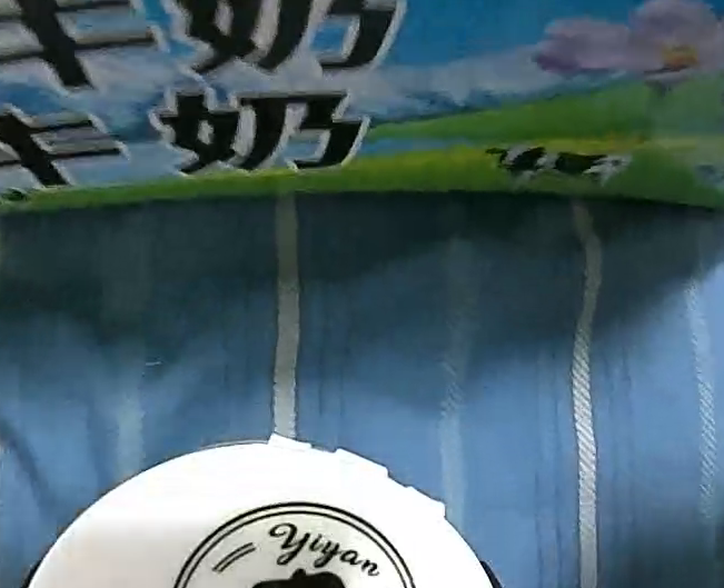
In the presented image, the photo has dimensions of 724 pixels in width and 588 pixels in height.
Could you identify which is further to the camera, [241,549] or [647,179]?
[647,179]

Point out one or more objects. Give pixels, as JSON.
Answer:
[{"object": "blue milk carton box", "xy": [140, 3]}]

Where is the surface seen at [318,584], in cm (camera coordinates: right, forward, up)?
(-0.5, 8.2, -3.7)

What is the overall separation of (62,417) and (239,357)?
38mm

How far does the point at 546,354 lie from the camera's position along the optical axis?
0.142 meters

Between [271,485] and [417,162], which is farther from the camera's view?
[417,162]

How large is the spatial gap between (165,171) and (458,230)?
6.2 cm

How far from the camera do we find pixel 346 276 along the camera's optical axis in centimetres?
13.9

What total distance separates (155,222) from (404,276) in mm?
53

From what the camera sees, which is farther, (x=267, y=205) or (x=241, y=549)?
(x=267, y=205)

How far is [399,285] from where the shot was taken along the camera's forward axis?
140 millimetres

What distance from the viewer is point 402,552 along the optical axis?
0.085 meters

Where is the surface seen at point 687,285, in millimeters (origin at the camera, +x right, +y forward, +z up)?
(80, 152, 4)

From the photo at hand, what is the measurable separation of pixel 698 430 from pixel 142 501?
0.126 metres

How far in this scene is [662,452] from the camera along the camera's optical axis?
14.2 centimetres

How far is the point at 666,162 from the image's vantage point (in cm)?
13.1

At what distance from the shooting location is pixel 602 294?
0.484 ft

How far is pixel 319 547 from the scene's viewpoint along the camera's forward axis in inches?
3.30
